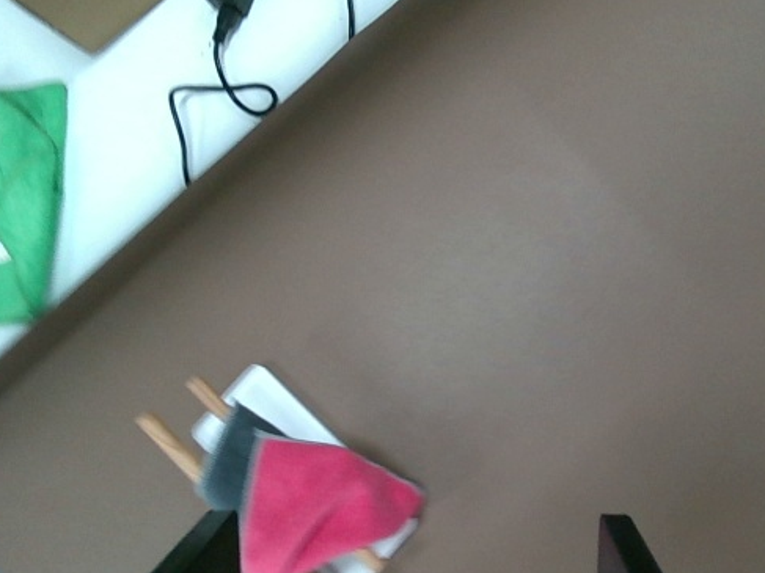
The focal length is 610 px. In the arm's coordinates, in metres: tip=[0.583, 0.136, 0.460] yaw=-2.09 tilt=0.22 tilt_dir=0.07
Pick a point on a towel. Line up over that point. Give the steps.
Towel: at (305, 514)
Spot straight below the gripper: (509, 397)
Offset right in the picture ≈ -0.169 m
Offset up in the picture ≈ -0.090 m
Picture right, in the arm's axes = (cos(yaw), sin(yaw)) = (cos(-2.09), sin(-2.09)) = (-0.496, -0.868)
Picture up, in the arm's axes = (-sin(yaw), cos(yaw)) = (0.868, -0.496)
Move = offset right × picture right + offset up × picture up = -0.169 × (-0.496, -0.868) + (-0.090) × (0.868, -0.496) = (0.006, 0.191) m
New position = tip + move = (0.583, 0.136) + (0.006, 0.191) = (0.589, 0.327) m
Length of the move = √(0.006² + 0.191²) = 0.191 m
Lined up before the move (within 0.02 m)? 0.191 ≥ 0.02, so no
